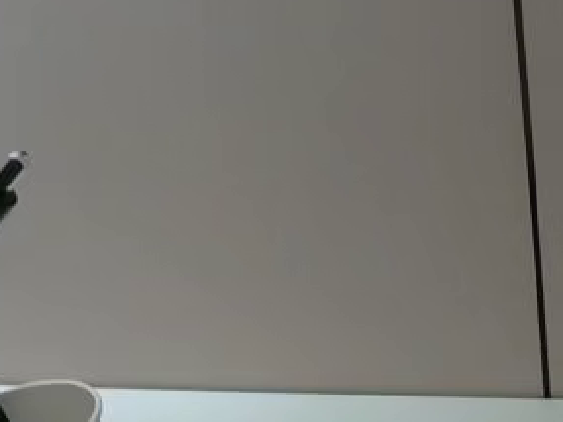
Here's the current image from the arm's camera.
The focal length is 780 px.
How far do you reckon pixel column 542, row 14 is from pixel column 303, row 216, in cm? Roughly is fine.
About 19 cm.
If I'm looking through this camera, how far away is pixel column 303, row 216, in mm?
507 mm.
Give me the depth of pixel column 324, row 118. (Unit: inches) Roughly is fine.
19 in or so.
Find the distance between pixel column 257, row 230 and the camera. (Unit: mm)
Approximately 524 mm.
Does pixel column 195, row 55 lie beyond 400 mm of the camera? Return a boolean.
True
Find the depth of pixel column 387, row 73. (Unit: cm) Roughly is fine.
45 cm or so.
